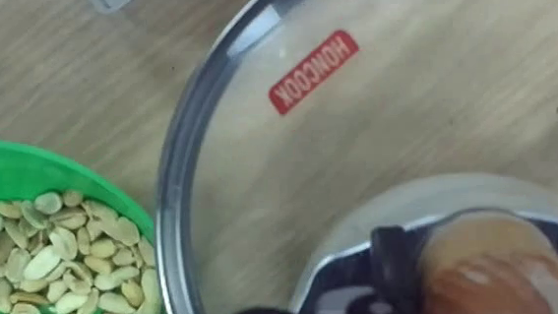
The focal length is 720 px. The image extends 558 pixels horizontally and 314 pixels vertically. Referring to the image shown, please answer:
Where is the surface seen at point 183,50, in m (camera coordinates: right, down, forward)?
(-0.040, -0.046, 0.320)

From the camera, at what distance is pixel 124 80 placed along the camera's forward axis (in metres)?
0.327

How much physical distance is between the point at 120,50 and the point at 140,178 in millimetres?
57

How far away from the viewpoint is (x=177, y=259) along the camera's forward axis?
19.8 centimetres

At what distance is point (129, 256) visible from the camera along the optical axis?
1.045 feet

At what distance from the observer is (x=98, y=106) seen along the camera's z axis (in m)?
0.330

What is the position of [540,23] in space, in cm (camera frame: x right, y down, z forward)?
(10.6, -5.4, 28.5)

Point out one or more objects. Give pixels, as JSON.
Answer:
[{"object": "glass", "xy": [406, 205]}]

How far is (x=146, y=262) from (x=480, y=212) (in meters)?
0.195

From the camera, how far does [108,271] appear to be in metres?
0.323

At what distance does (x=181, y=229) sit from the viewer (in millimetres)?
198

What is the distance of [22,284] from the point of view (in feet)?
1.093

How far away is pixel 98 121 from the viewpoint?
331 mm
